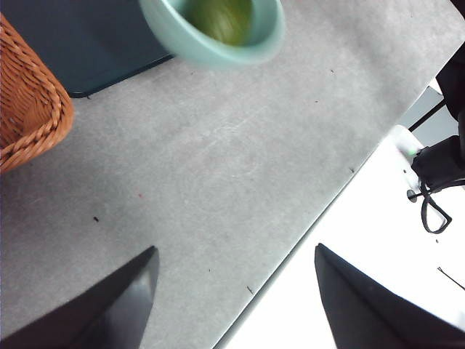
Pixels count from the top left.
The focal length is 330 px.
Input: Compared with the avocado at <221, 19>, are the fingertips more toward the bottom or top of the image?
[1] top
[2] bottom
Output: 2
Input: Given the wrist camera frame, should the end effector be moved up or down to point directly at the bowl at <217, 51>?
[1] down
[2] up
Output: 2
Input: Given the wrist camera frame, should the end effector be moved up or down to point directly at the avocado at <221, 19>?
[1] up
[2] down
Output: 1
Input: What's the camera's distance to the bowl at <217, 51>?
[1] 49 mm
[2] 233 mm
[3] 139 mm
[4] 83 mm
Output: 2
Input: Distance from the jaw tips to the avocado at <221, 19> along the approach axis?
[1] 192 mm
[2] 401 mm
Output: 1
